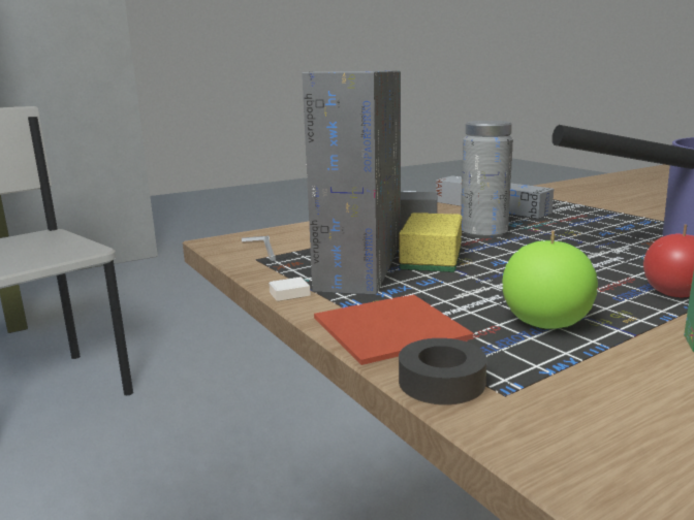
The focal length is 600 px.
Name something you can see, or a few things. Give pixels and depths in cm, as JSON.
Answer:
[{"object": "block", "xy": [289, 289], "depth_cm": 55.6}, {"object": "box", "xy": [352, 176], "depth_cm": 53.2}, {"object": "jar", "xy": [486, 179], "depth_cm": 70.9}]

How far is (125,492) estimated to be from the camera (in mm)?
1460

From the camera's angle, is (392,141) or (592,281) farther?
(392,141)

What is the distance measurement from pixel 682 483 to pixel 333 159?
36.0cm

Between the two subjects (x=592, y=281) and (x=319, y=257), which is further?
(x=319, y=257)

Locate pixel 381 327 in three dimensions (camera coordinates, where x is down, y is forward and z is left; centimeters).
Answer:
(5.4, 48.0, -2.8)

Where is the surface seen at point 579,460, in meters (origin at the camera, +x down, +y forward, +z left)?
(0.108, 0.318, -0.126)

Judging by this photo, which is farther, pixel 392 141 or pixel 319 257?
pixel 392 141

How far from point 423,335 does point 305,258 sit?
0.25 m

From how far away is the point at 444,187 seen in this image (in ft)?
3.03

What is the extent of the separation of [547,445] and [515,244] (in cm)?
40.8

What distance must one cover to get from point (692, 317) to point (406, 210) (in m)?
0.38

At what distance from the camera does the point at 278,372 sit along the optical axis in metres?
2.00

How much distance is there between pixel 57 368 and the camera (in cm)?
208.6

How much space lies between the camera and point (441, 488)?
4.650 ft

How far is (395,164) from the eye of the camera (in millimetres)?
648

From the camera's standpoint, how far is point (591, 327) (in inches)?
18.76

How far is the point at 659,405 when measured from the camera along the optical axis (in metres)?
0.36
